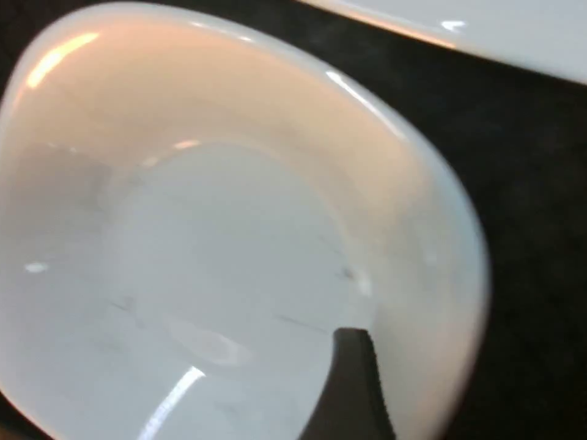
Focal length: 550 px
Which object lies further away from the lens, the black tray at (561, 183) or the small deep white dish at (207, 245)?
the small deep white dish
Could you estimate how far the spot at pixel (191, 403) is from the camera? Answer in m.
0.164 m
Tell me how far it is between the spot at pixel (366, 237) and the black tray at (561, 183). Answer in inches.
1.9 in
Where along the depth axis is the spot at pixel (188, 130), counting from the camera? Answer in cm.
14.8 cm
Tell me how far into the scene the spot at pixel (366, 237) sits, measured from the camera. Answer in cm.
14.1 cm
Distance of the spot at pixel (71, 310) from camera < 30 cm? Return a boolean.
true
